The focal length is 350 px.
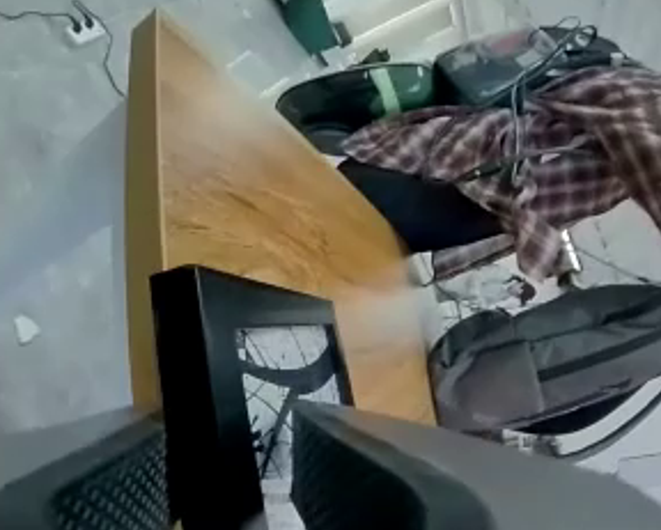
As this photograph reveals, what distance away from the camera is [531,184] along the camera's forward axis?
0.543 metres

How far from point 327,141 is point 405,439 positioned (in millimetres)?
728

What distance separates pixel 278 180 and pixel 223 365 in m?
0.179

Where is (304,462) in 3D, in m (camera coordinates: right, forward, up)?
(-0.006, 0.108, -0.065)

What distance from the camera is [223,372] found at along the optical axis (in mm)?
89

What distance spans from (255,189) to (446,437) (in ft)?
0.557

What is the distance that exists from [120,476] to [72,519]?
1.8 cm

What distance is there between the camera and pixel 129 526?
6.8 cm

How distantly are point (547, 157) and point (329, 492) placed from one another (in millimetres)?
619

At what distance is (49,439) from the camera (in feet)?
0.203

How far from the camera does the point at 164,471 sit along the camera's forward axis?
0.089m

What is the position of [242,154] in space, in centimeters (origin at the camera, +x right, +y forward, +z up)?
(-5.4, 20.6, 7.0)

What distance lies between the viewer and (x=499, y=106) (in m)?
0.604

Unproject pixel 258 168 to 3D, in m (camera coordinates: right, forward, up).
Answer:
(-0.046, 0.220, 0.064)

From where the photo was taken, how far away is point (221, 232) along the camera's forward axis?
16.8cm

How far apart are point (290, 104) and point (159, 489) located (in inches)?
32.21

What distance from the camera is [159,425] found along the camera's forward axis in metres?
0.087

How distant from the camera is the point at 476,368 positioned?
1.875 feet
